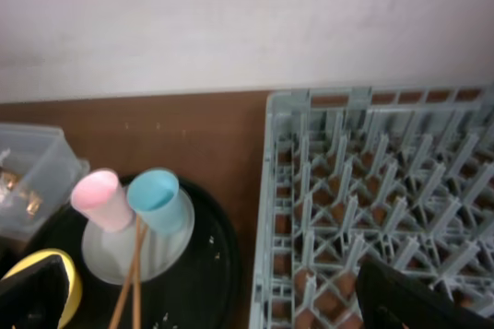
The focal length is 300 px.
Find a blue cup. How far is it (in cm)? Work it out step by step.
Pixel: (149, 189)
Edges: (148, 171), (162, 233)
Size in the image = √((162 − 148)² + (233 − 171)²) = 64 px
Physical size ≈ 9.8 cm
Depth = focal length × physical size / size in the image = 300 × 9.8 / 64 = 45.9 cm
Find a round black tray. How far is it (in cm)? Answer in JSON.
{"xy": [190, 295], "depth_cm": 41.2}
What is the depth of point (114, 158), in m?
0.642
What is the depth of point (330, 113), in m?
0.529
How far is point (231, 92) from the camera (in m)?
0.725
